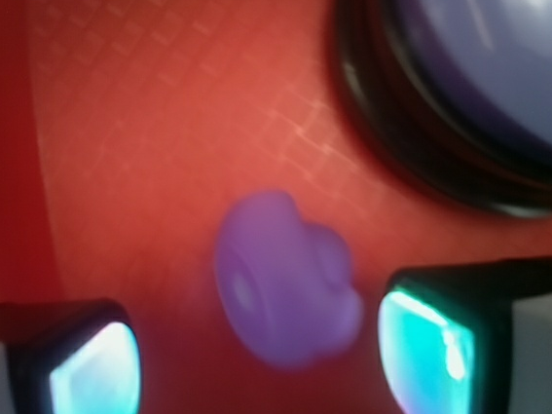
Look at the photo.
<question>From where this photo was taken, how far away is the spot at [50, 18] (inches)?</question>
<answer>Around 3.4 inches</answer>
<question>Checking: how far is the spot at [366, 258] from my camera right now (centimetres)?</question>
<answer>Around 8.7 centimetres</answer>
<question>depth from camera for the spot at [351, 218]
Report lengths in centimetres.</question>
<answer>Around 8.7 centimetres</answer>
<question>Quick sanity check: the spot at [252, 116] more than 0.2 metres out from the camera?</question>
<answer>No</answer>
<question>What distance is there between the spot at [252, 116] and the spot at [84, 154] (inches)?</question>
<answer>Around 1.9 inches</answer>
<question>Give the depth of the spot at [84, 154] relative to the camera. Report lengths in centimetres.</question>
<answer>Around 8.5 centimetres</answer>
